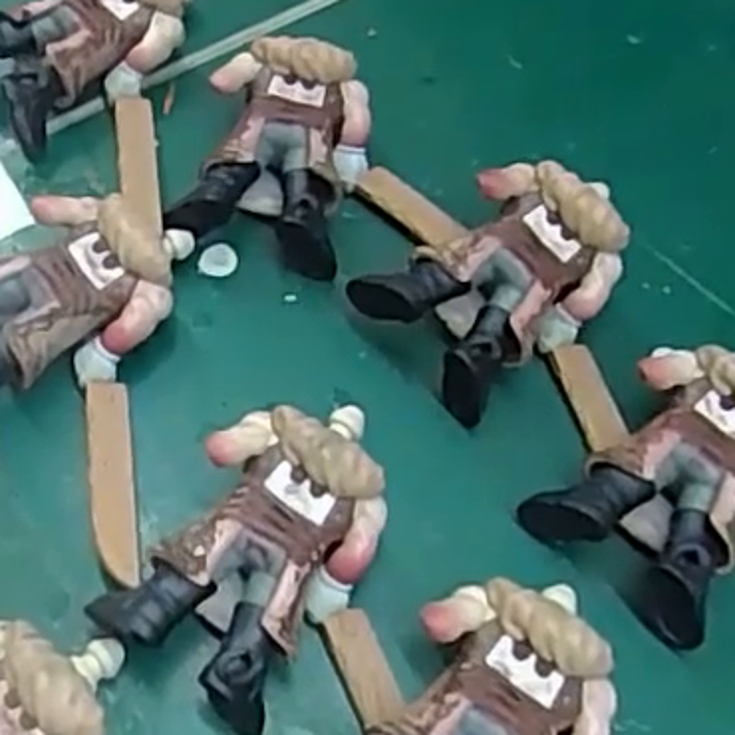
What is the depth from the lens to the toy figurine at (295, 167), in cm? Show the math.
Edge pixels: (351, 53), (284, 265)
Actual span parallel to the image plane ~ 5.1 cm
Apparent span = sqrt((351 - 284)**2 + (265 - 53)**2) = 222 px
Focal length ~ 1120 px
Depth = focal length * actual span / apparent span = 1120 * 5.1 / 222 = 25.7 cm
